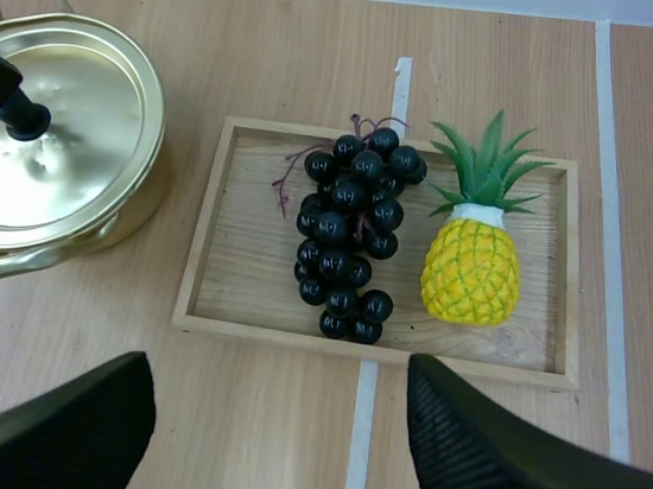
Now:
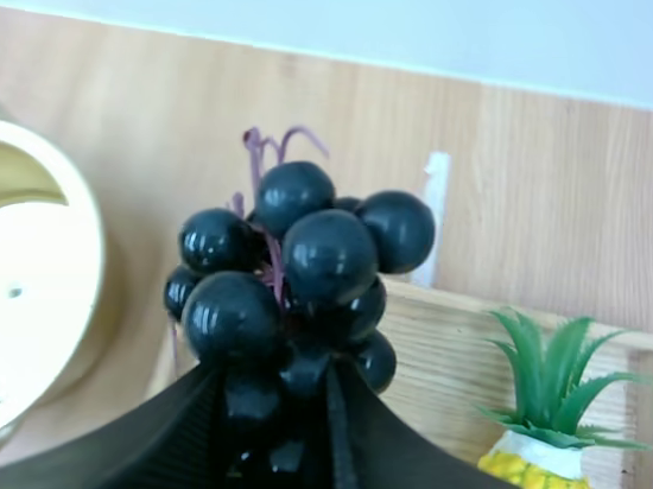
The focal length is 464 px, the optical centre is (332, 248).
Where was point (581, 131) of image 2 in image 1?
[509, 36]
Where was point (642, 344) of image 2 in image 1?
[556, 167]
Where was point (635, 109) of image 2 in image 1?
[549, 19]
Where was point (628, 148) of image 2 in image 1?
[545, 46]
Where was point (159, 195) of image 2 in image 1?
[192, 97]
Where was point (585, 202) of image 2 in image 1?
[515, 84]
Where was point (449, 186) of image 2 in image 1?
[412, 79]
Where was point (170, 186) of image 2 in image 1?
[200, 91]
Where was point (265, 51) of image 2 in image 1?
out of view
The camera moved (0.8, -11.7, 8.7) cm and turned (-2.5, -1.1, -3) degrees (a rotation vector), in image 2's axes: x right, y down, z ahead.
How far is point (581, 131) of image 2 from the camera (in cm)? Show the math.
Same point in image 1: (509, 36)
Lens distortion: small
Corrected for the turn = (509, 36) rotated by (2.5, 1.1, 3) degrees = (535, 19)
Disparity in y = 19 - 131 = -112 px
Pixels from centre = 19 - 248 = -229 px
Depth = (focal length × move down - pixels from centre × move ahead) / disparity = (464 × (-11.7) - (-229) × 8.7) / (-112) = (-5428.8 - (-1992.3)) / (-112) = -3436.5 / (-112) = 30.7 cm
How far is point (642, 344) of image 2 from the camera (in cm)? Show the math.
Same point in image 1: (556, 167)
Lens distortion: small
Corrected for the turn = (556, 167) rotated by (2.5, 1.1, 3) degrees = (574, 157)
Disparity in y = 157 - 344 = -187 px
Pixels from centre = 157 - 248 = -91 px
Depth = (focal length × move down - pixels from centre × move ahead) / disparity = (464 × (-11.7) - (-91) × 8.7) / (-187) = (-5428.8 - (-791.7)) / (-187) = -4637.1 / (-187) = 24.8 cm
